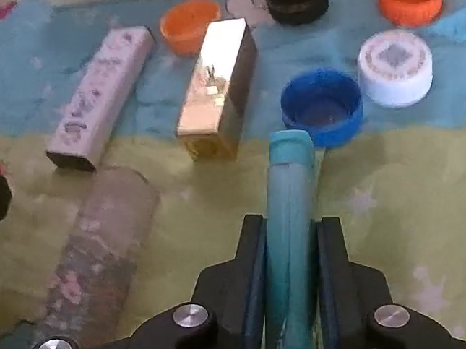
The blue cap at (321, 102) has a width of 3.0 centimeters.
